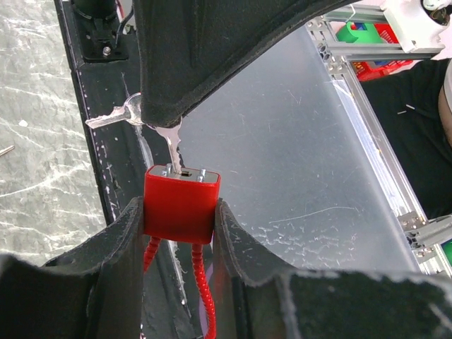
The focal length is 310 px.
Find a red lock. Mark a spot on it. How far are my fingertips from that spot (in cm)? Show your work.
Where the fingertips would meet: pixel (184, 207), depth ≈ 14.9 cm
Red lock: pixel (179, 193), depth ≈ 13.1 cm
Ahead = object depth - fingertip depth = 13.1 - 14.9 = -1.8 cm
Right of the fingertips ≈ -0.1 cm
Down from the fingertips ≈ -0.8 cm
Distance = sqrt(ahead^2 + right^2 + down^2) = sqrt((-1.8)^2 + (-0.1)^2 + (-0.8)^2) = 2.0 cm
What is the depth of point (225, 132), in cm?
50.0
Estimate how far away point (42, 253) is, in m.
0.354
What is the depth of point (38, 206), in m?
0.369
